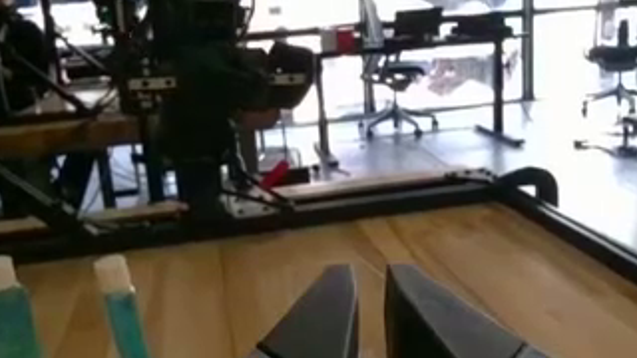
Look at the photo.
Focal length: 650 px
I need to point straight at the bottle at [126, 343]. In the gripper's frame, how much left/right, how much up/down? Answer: left by 153 millimetres; down by 220 millimetres
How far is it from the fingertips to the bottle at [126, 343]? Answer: 410 millimetres
